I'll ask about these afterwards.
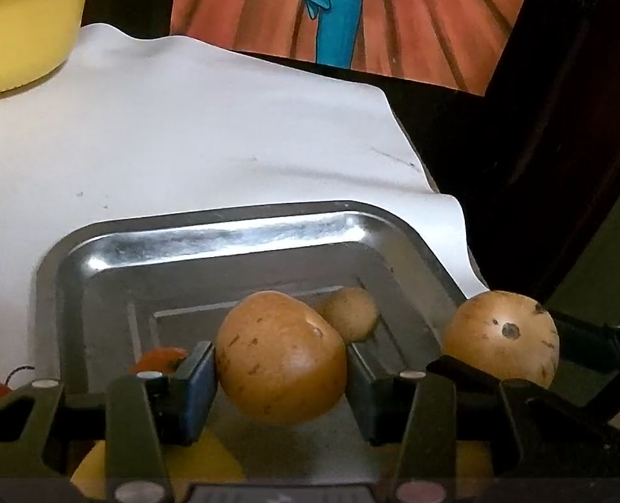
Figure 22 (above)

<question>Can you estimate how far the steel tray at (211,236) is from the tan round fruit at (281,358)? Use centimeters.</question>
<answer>about 13 cm</answer>
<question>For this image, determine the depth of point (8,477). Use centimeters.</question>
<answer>about 5 cm</answer>
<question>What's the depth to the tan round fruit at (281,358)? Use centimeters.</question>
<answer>about 14 cm</answer>
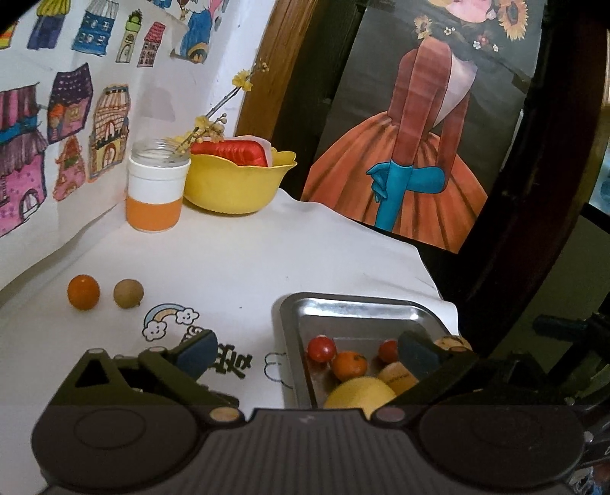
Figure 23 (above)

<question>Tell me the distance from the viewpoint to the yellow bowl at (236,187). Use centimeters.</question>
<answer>about 38 cm</answer>
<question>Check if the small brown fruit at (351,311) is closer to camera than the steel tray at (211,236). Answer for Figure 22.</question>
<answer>yes</answer>
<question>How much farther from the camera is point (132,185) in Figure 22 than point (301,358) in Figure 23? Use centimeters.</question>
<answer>5 cm</answer>
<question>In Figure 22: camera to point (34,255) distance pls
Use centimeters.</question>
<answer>about 22 cm</answer>
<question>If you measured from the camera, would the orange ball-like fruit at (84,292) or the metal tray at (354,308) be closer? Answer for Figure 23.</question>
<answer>the orange ball-like fruit</answer>
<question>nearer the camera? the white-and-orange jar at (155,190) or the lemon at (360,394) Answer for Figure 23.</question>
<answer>the lemon</answer>
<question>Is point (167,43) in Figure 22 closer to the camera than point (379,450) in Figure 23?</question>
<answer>no</answer>
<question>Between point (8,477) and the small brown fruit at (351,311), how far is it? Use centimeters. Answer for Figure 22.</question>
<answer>about 17 cm</answer>
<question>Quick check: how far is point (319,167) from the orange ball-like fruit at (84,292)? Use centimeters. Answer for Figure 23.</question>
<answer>about 69 cm</answer>
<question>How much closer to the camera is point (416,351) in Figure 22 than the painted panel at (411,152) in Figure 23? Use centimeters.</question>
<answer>51 cm</answer>
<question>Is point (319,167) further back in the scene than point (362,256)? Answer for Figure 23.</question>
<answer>yes</answer>
